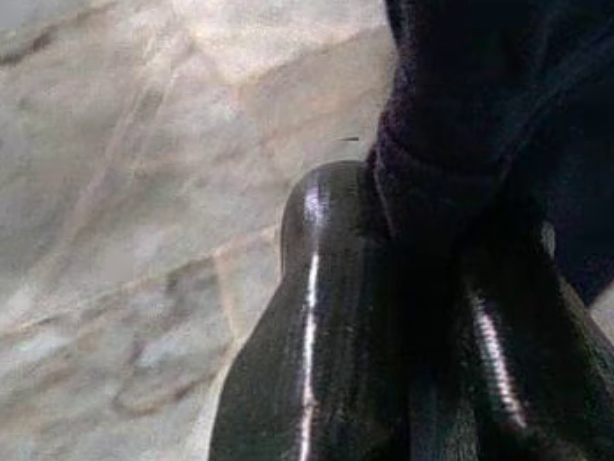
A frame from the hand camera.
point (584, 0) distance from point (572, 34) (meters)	0.003
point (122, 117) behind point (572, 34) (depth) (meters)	0.713
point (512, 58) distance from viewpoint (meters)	0.062
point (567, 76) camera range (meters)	0.072
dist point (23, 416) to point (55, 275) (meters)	0.135
